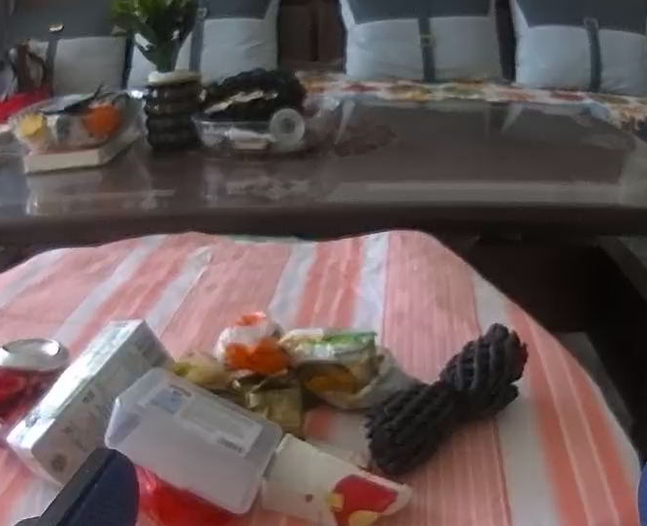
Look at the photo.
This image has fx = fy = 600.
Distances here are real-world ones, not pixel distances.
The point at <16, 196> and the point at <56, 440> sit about 63.0 centimeters from each other.
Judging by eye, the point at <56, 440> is 32.4 centimeters from the camera.
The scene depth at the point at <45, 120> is 90.9 centimeters.
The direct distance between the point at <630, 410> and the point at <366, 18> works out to 159.4 centimeters.
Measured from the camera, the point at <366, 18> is 198.4 centimeters away.
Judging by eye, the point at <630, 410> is 90.7 centimeters from the camera.
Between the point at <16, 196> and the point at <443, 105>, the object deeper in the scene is the point at <443, 105>.
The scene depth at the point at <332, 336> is 41.0 centimeters.
